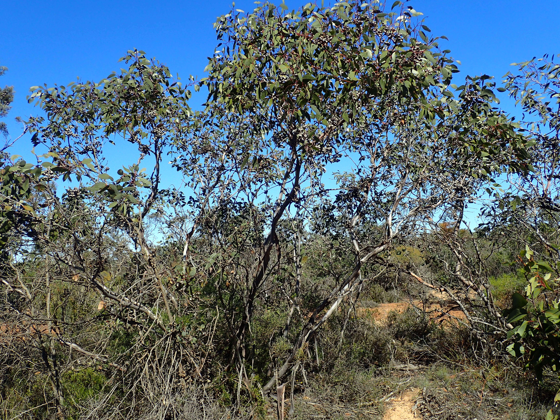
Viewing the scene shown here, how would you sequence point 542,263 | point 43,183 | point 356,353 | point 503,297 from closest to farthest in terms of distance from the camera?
point 542,263
point 43,183
point 356,353
point 503,297

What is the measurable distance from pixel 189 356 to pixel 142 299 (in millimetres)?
738

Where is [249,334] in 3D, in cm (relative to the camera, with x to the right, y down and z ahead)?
(-41, 168, 519)

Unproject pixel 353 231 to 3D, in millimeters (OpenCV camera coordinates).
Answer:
(859, 254, 4520)

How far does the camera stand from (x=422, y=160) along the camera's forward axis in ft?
14.5

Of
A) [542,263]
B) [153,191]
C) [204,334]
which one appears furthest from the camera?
[153,191]

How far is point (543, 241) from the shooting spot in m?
3.07

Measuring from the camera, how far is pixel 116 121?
14.8 ft

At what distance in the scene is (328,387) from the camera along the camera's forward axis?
4.83 m

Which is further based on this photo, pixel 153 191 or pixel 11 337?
pixel 153 191

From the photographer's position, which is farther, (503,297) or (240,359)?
(503,297)

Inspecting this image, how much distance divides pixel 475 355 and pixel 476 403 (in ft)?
2.71

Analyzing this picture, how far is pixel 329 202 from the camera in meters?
4.76

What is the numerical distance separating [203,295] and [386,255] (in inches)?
96.2

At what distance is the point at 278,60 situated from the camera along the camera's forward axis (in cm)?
331

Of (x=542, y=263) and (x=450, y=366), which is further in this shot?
(x=450, y=366)

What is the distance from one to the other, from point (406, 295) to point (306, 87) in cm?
595

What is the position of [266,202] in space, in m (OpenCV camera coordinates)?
(-0.15, -0.09, 4.28)

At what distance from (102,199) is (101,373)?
246cm

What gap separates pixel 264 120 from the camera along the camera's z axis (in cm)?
404

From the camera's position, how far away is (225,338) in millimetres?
4430

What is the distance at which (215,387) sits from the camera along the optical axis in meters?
4.23

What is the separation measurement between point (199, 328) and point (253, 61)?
2686mm
